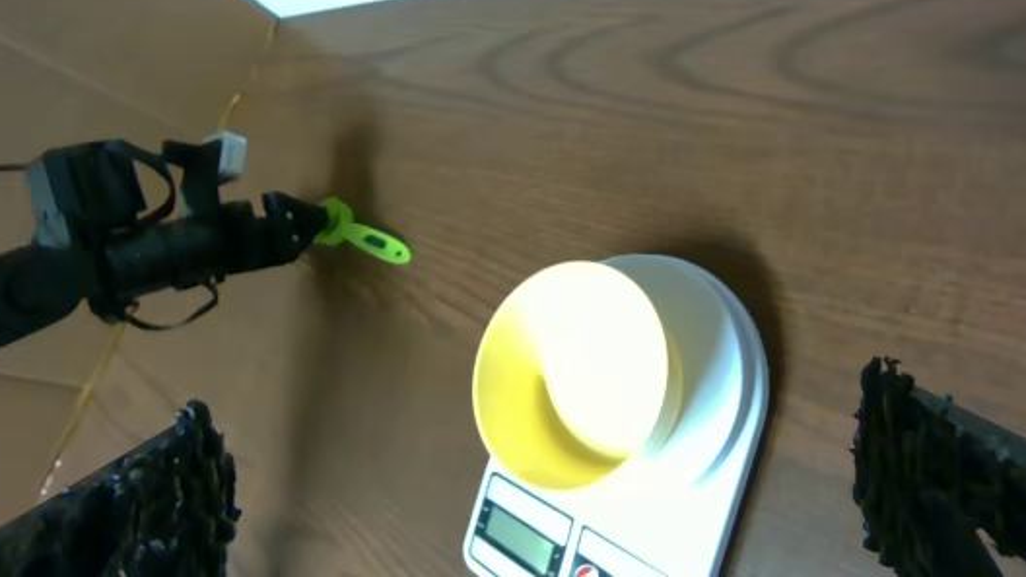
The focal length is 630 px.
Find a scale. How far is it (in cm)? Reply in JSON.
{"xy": [642, 525], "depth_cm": 33.2}
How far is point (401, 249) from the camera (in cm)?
57.0
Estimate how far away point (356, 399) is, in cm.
53.8
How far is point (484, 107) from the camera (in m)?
0.58
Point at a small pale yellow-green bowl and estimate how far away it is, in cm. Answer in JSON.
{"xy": [578, 370], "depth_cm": 36.6}
